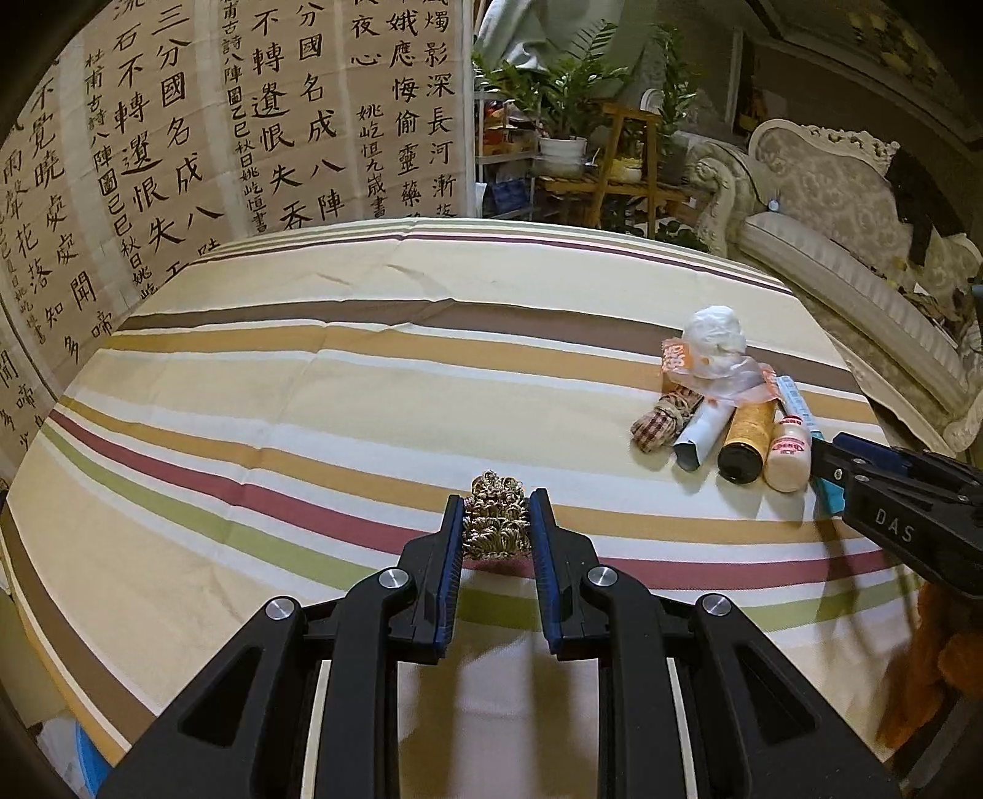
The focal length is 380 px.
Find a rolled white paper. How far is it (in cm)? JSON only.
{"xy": [701, 431], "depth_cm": 15.2}
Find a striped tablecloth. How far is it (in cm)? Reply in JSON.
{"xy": [308, 394], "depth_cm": 18.6}
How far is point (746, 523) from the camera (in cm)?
13.6
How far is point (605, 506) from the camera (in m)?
0.146
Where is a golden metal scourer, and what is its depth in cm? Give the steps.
Pixel: (495, 515)
Edges: (496, 472), (496, 559)
Size in the image = 559 − 472 = 87 px
Physical size ≈ 2.8 cm
Depth = focal length × physical size / size in the image = 380 × 2.8 / 87 = 12.2 cm
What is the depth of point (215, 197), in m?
0.513
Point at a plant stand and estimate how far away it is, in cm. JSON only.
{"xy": [615, 154], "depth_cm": 97.2}
